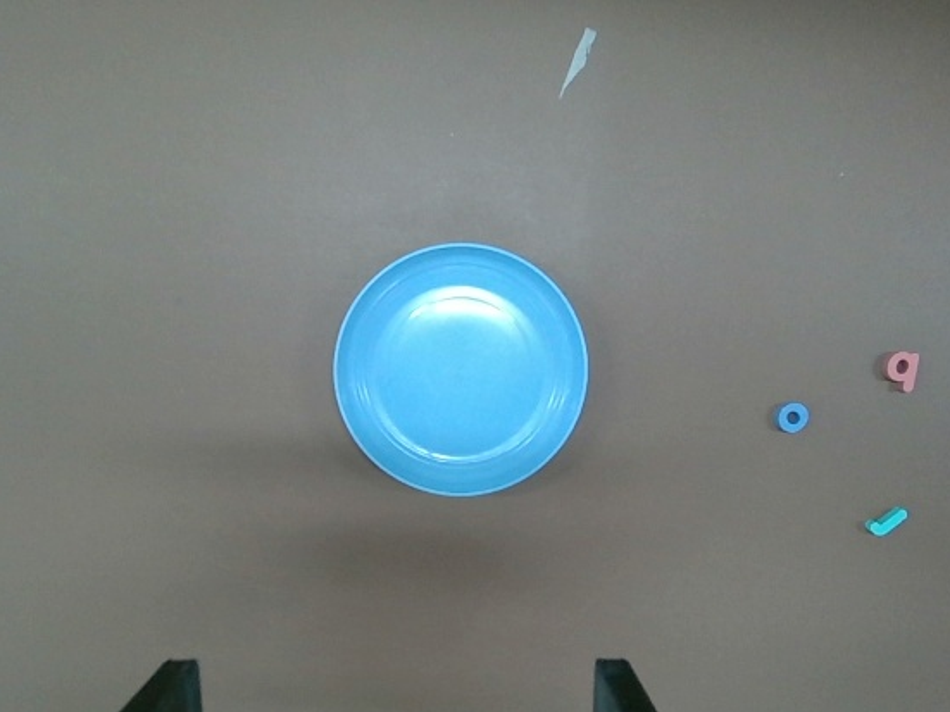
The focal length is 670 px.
You're looking through the wrist camera. How would you move to aim straight at the blue plate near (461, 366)? 2.5 cm right / 7.3 cm up
How far ahead of the fingertips, along the approach axis, is the blue plate? about 38.3 cm
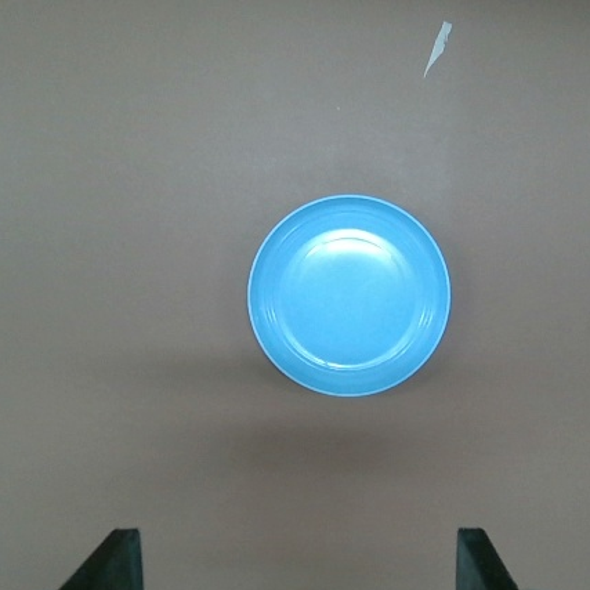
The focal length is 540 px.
You're looking through the wrist camera. How would you move to aim straight at the blue plate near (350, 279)? 2.5 cm right / 8.7 cm up
How far ahead of the fingertips, along the approach axis, is the blue plate? about 38.5 cm
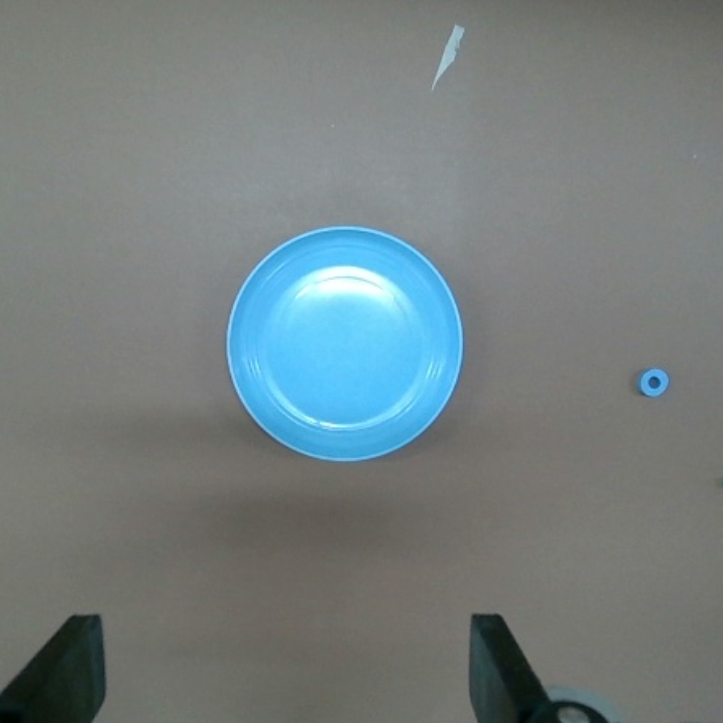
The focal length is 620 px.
You're looking through the wrist camera. How would you move to aim straight at the blue plate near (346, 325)? 2.5 cm right / 8.7 cm up
How far ahead of the fingertips, along the approach axis, is the blue plate? about 38.5 cm
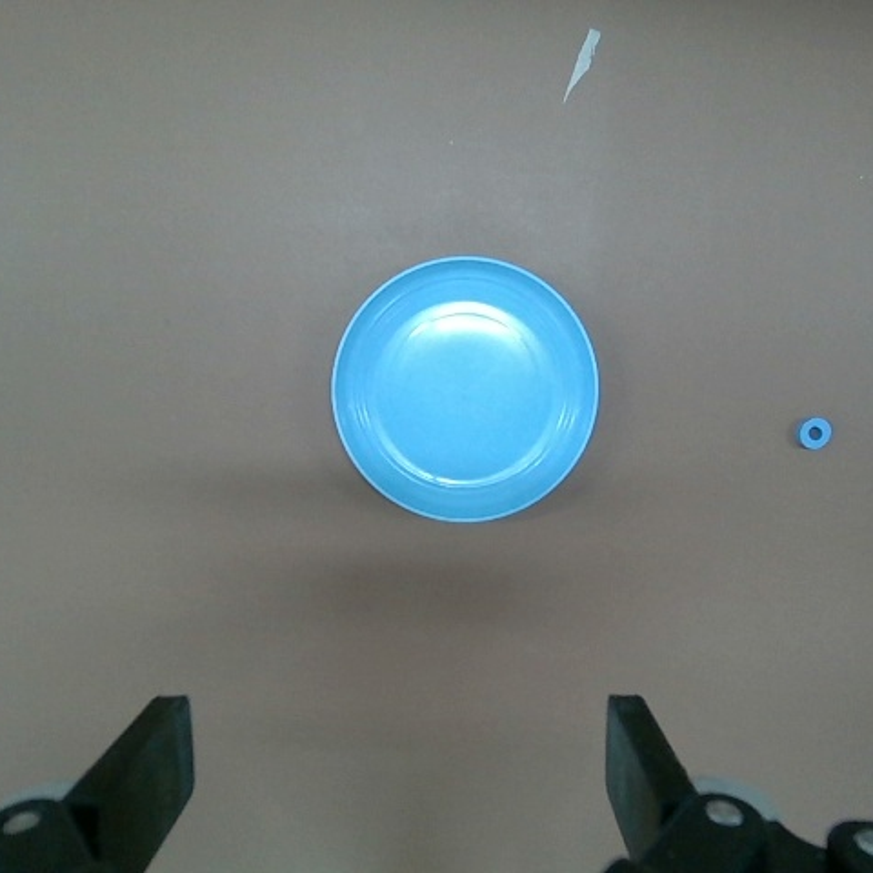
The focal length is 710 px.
You're looking through the wrist camera. How would you move to aim straight at the blue plate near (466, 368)? 2.5 cm right / 8.7 cm up
How far ahead of the fingertips, along the approach axis, is the blue plate? about 38.5 cm
